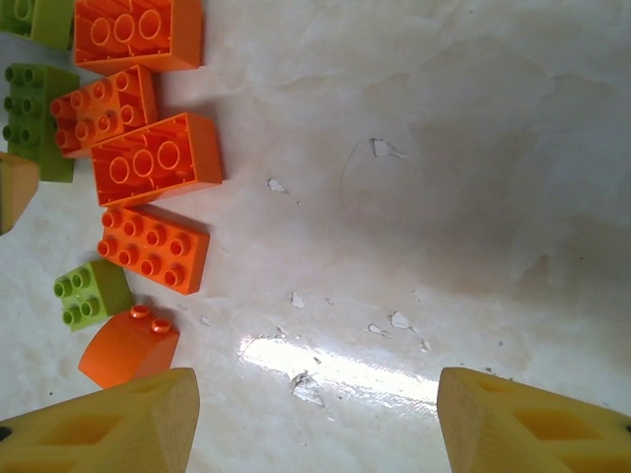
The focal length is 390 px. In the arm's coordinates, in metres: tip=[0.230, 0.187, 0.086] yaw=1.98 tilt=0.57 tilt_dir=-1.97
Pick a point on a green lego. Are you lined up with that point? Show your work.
Green lego: at (95, 293)
Spot straight below the gripper: (391, 315)
Offset right in the image ≈ -0.155 m
Offset up in the image ≈ 0.002 m
Image right, in the arm's axes = (cos(yaw), sin(yaw)) = (cos(1.98), sin(1.98)) = (-0.398, 0.917)
Image up, in the arm's axes = (-sin(yaw), cos(yaw)) = (-0.917, -0.398)
Move = offset right × image right + offset up × image up = -0.155 × (-0.398, 0.917) + 0.002 × (-0.917, -0.398) = (0.060, -0.143) m
Target = tip + move = (0.230, 0.187) + (0.060, -0.143) = (0.290, 0.044) m
Distance to move = √(0.060² + (-0.143)²) = 0.155 m
Lined up (within 0.02 m)? 0.155 ≥ 0.02, so no
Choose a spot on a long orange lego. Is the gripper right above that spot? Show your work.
Long orange lego: at (116, 105)
Spot straight below the gripper: (391, 315)
Offset right in the image ≈ -0.132 m
Offset up in the image ≈ 0.098 m
Image right, in the arm's axes = (cos(yaw), sin(yaw)) = (cos(1.98), sin(1.98)) = (-0.398, 0.917)
Image up, in the arm's axes = (-sin(yaw), cos(yaw)) = (-0.917, -0.398)
Move = offset right × image right + offset up × image up = -0.132 × (-0.398, 0.917) + 0.098 × (-0.917, -0.398) = (-0.037, -0.160) m
Target = tip + move = (0.230, 0.187) + (-0.037, -0.160) = (0.193, 0.027) m
Distance to move = √((-0.037)² + (-0.160)²) = 0.164 m
Lined up (within 0.02 m)? 0.164 ≥ 0.02, so no
